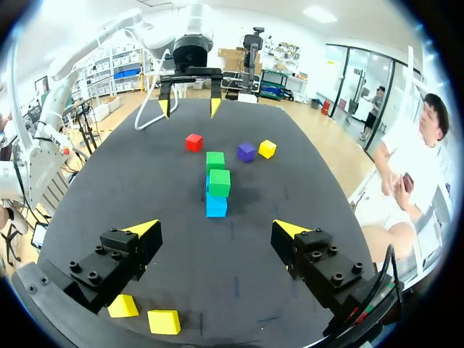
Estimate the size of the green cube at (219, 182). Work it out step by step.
Real size ≈ 4.0 cm
Edge pixels: (219, 170), (219, 196)
Size in pixels = 196 - 170 = 26 px
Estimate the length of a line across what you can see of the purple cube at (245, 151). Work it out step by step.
Real size ≈ 4.5 cm
Edge pixels: (239, 145), (253, 159)
Size in pixels = sqrt((253 - 239)^2 + (159 - 145)^2) = 20 px
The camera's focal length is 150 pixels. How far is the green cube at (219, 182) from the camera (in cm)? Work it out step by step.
Distance from the camera = focal length * real size / size in pixels = 150 * 4.0 / 26 = 23.1 cm
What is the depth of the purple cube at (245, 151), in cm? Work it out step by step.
Distance from the camera = focal length * real size / size in pixels = 150 * 4.5 / 20 = 33.8 cm
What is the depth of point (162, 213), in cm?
23.0
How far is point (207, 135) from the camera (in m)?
0.418
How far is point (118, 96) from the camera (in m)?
3.356
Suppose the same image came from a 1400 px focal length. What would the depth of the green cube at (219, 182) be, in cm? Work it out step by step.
Distance from the camera = focal length * real size / size in pixels = 1400 * 4.0 / 26 = 215.4 cm
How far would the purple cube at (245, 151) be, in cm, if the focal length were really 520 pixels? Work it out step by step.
Distance from the camera = focal length * real size / size in pixels = 520 * 4.5 / 20 = 117.0 cm
